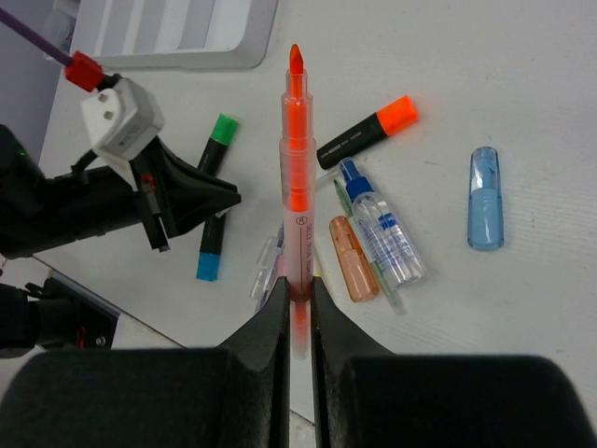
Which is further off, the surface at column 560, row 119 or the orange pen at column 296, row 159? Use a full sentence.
Ranking the surface at column 560, row 119 and the orange pen at column 296, row 159 by depth, the farther comes out as the surface at column 560, row 119.
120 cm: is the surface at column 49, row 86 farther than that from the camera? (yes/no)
No
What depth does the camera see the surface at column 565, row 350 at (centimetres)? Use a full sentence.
In this image, the depth of the surface at column 565, row 350 is roughly 27.2 cm.
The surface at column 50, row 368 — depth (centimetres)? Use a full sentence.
The surface at column 50, row 368 lies at roughly 3.3 cm from the camera.
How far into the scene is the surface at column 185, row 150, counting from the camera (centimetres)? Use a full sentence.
The surface at column 185, row 150 has a depth from the camera of 48.9 cm.
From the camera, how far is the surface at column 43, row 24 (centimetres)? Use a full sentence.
Looking through the camera, the surface at column 43, row 24 is about 66.5 cm away.
